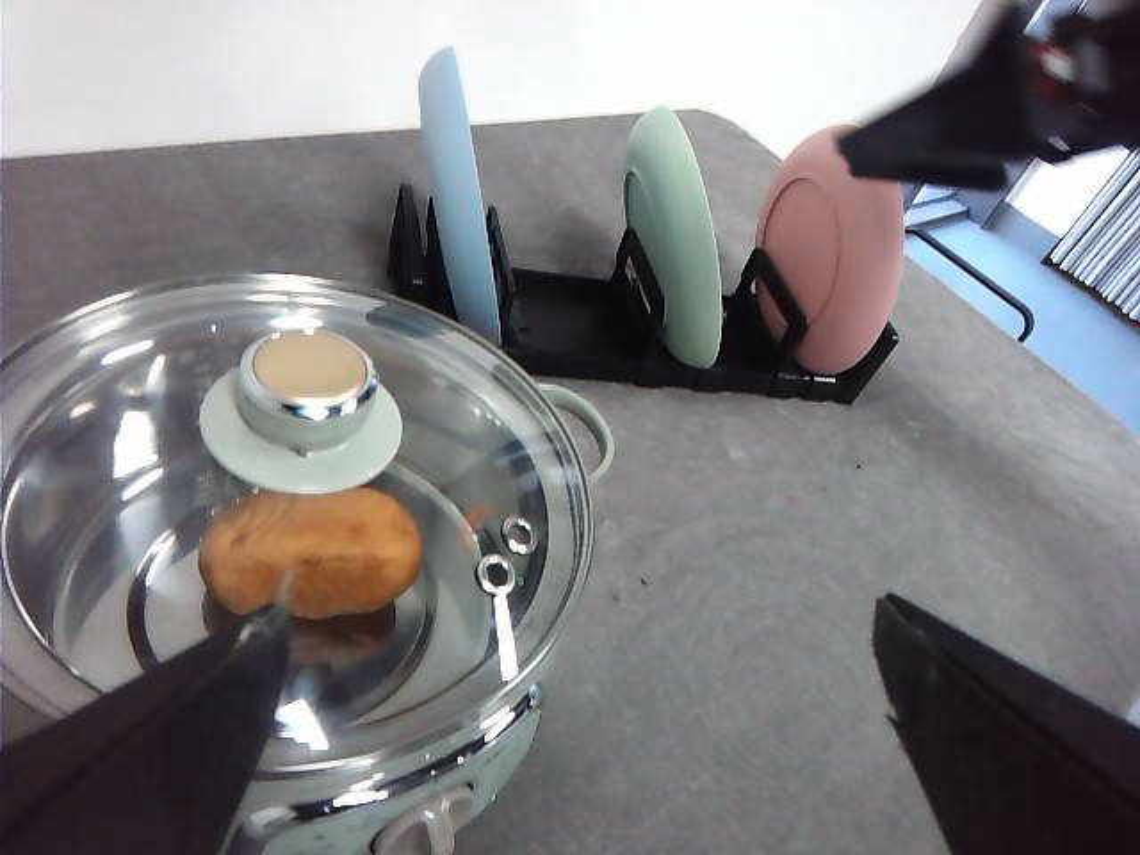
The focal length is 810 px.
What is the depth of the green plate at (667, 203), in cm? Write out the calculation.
Real size: about 18.6 cm
Opposite edges: (643, 116), (706, 365)
Size in the image = sqrt((706 - 643)^2 + (365 - 116)^2) = 257 px
Distance from the camera = focal length * real size / size in the image = 810 * 18.6 / 257 = 58.6 cm
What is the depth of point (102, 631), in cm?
35.1
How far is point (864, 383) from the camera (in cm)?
70.8
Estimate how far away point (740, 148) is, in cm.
106.8
